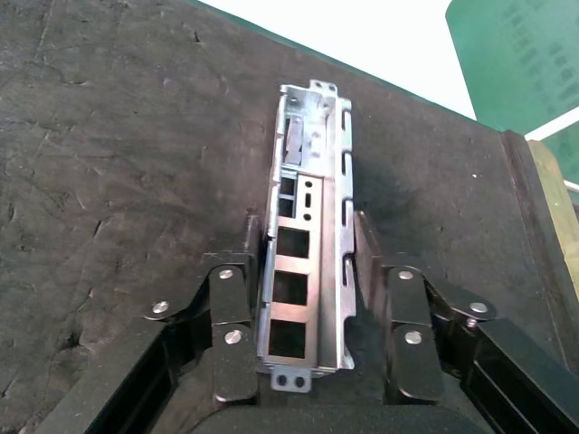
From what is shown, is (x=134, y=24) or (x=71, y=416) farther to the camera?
(x=134, y=24)

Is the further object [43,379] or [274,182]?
[274,182]

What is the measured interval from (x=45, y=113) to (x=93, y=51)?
38 millimetres

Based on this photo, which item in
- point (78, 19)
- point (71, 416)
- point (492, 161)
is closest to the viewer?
point (71, 416)

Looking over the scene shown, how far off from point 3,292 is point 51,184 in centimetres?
3.9

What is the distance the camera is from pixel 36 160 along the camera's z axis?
0.138 m

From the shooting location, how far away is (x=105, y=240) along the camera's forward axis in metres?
0.140

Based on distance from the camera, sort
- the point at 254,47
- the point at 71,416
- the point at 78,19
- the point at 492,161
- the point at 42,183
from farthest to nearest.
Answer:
the point at 492,161
the point at 254,47
the point at 78,19
the point at 42,183
the point at 71,416

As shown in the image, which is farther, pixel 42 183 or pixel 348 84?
pixel 348 84

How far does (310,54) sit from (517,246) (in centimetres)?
19.3

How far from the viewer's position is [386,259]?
5.03 inches

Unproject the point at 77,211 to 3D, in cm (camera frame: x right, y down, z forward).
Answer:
(-7.5, -0.2, 13.8)

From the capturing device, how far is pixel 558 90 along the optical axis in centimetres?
211.2

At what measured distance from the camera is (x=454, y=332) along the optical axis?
0.108m

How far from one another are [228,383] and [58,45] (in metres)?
0.153

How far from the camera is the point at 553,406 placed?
0.077m

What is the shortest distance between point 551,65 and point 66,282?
8.655 ft

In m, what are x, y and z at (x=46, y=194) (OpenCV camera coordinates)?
(-0.085, -0.008, 0.135)

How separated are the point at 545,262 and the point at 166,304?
0.278 metres

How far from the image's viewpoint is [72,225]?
136 mm

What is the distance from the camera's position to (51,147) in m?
0.142

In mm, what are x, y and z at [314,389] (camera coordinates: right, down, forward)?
(10, 70, 158)

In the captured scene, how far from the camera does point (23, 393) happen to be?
11.3cm
